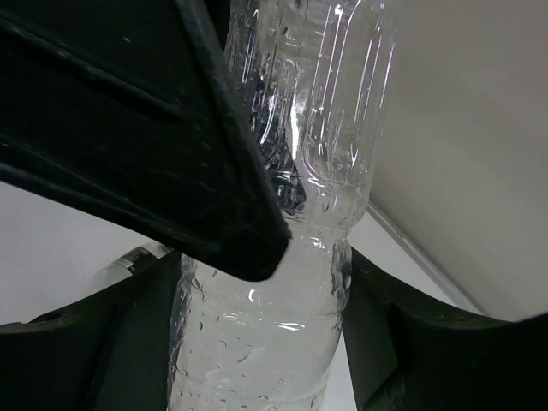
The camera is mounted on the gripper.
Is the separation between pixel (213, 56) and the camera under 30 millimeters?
no
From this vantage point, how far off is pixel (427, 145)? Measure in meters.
It's 0.602 meters away.
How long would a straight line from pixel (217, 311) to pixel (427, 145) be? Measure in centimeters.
Best guess: 59.4 centimeters.
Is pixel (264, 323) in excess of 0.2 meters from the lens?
no
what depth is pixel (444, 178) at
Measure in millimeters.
Depth: 595 millimeters.
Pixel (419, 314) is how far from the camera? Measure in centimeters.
About 7.3 centimeters from the camera.
